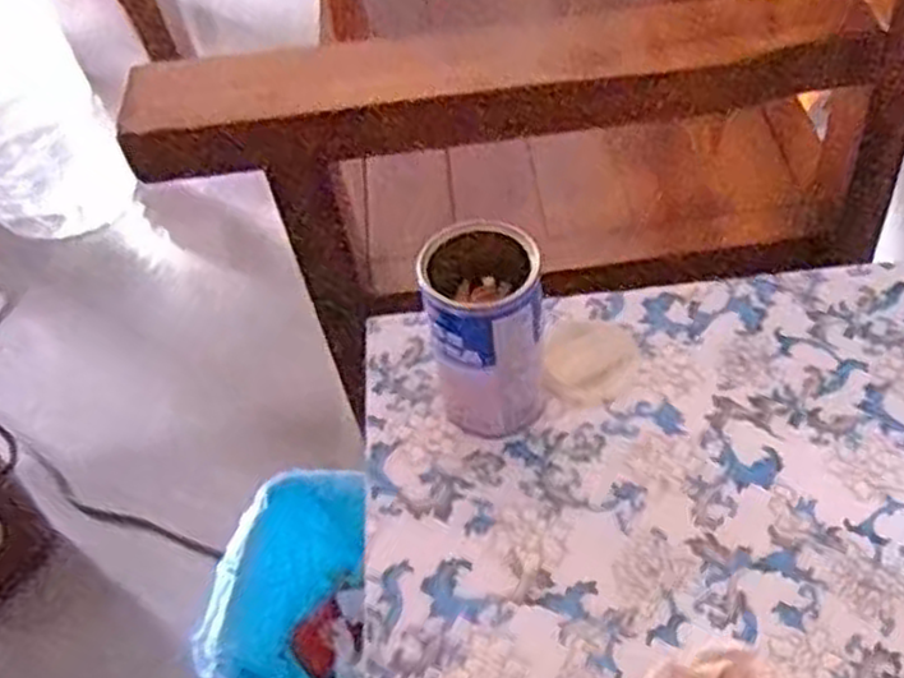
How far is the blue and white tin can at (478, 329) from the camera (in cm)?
54.0
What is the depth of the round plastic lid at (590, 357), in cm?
61.1
